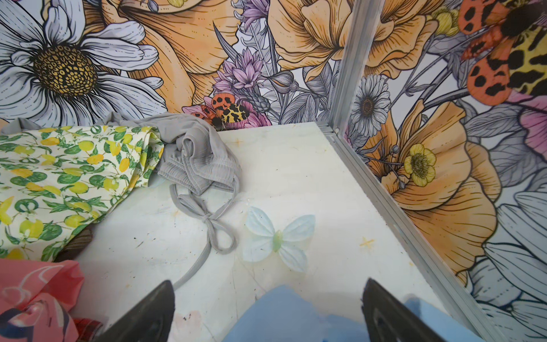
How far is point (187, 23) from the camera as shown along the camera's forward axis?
0.345 metres

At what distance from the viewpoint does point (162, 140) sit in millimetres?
354

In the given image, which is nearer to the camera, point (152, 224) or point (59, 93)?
point (152, 224)

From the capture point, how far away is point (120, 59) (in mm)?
360

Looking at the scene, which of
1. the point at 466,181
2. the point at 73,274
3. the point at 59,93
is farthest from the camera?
the point at 59,93

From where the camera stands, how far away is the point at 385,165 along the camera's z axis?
1.282 ft

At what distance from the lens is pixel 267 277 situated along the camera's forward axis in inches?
9.22

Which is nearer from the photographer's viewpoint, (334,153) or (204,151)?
(204,151)

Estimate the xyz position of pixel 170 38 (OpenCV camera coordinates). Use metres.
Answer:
(-0.181, -0.246, 0.354)

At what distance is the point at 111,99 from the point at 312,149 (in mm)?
432

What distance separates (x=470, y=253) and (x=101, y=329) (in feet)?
1.485

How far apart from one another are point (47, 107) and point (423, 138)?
2.308ft

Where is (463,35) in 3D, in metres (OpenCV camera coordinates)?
(0.243, -0.169, 0.239)

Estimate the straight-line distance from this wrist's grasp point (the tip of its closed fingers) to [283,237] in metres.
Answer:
0.179

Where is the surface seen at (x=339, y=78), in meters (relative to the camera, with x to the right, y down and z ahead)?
(0.170, -0.228, 0.457)

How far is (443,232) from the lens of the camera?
11.49 inches

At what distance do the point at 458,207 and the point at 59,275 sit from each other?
1.607 ft

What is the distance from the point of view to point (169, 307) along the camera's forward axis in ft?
0.286

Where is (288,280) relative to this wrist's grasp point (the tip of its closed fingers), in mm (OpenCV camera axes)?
(26, 62, 138)

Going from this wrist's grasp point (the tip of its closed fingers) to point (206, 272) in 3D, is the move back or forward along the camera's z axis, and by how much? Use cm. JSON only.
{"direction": "forward", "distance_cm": 14.3}

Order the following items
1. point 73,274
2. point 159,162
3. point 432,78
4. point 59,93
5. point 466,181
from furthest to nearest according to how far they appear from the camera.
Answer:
1. point 59,93
2. point 159,162
3. point 432,78
4. point 466,181
5. point 73,274

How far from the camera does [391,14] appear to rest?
0.335 meters

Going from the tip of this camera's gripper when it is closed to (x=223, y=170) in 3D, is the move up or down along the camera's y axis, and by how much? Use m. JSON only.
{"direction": "up", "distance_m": 0.065}

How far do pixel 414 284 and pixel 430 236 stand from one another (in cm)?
12.6

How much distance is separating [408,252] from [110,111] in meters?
0.599

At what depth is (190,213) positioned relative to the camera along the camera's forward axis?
0.955 ft

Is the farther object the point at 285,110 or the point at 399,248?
the point at 285,110
